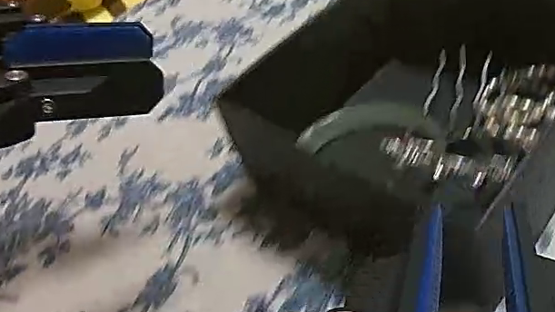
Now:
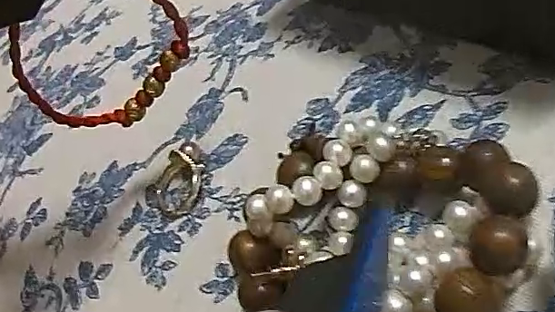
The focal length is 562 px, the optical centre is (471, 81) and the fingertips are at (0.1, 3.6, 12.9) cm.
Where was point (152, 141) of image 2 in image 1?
[115, 302]
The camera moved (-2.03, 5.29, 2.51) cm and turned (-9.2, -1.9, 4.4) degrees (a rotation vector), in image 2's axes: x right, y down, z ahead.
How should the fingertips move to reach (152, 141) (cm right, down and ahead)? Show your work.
In image 1: (115, 302)
Lens distortion: too large to triangulate
Estimated depth ≈ 19.1 cm
Right of the camera ≈ -12.4 cm
Down from the camera ≈ 2.3 cm
From the fingertips = (right, down, depth) - fingertips = (-12.4, 2.3, 19.1) - (0.1, 3.6, 12.9) = (-12.5, -1.3, 6.2) cm
Between the fingers? no
